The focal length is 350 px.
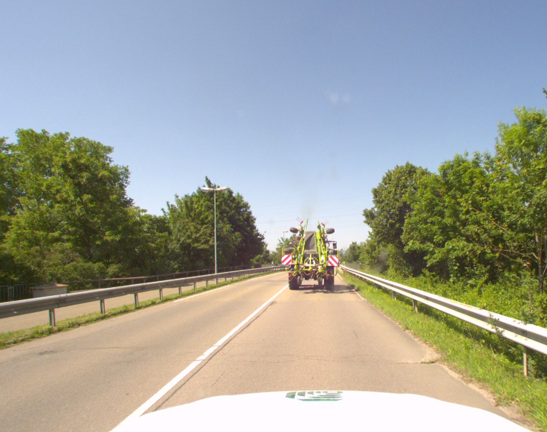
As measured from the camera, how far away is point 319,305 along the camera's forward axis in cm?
1129

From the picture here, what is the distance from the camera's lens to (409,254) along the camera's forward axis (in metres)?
25.4

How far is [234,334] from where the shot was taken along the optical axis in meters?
7.14

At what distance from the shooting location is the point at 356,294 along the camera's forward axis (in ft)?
48.9

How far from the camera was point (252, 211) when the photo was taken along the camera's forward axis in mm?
52647

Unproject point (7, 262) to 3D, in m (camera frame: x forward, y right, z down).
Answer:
(17.76, -12.31, 2.26)

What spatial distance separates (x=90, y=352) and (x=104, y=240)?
1901 cm

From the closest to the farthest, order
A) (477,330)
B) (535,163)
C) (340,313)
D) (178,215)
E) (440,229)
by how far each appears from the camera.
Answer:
(477,330), (340,313), (535,163), (440,229), (178,215)

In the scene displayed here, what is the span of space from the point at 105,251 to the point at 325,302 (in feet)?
60.7

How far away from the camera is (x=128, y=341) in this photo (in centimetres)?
683

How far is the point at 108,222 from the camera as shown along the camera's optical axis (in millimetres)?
24294

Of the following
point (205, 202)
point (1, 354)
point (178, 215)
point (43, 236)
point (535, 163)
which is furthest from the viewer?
point (205, 202)

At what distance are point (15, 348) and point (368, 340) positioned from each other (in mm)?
6440

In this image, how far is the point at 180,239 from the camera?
3140cm

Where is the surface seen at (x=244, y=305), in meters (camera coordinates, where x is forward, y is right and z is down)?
(11.65, -0.90, 2.98)

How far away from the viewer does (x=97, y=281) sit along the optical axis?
858 inches

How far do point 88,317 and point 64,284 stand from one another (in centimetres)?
1032

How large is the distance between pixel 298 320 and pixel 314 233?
6988 mm

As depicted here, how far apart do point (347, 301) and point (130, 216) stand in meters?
20.8

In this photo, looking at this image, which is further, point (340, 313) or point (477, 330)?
point (340, 313)

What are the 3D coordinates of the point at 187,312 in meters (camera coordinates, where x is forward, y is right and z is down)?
(10.54, -2.50, 2.85)

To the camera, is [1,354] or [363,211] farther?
[363,211]

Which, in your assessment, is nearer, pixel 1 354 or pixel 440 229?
pixel 1 354
